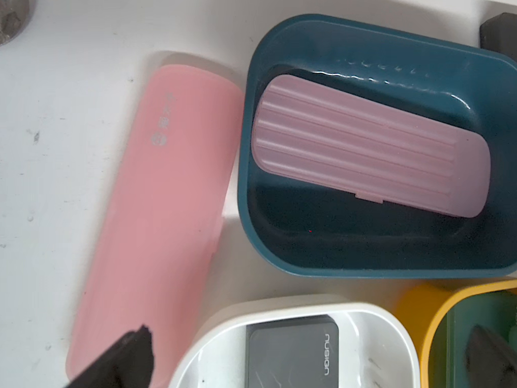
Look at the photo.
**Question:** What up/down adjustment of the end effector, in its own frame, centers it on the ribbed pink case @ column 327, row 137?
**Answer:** Move 2.6 cm down.

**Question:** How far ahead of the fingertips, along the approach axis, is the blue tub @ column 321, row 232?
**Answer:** 16.5 cm forward.

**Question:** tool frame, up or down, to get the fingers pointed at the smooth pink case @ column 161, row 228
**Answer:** Move the gripper down.

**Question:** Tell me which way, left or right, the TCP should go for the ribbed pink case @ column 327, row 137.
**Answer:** Looks like right.

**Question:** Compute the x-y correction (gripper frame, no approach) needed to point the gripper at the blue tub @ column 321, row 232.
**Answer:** Move the gripper 0.9 cm right and 9.9 cm down.

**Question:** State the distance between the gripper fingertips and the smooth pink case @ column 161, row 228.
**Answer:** My estimate: 18.4 cm.

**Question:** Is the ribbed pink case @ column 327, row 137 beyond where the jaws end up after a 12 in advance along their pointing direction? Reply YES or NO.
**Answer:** NO

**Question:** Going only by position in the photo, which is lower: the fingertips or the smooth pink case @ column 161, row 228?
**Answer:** In the photo, the fingertips appear lower than the smooth pink case @ column 161, row 228.

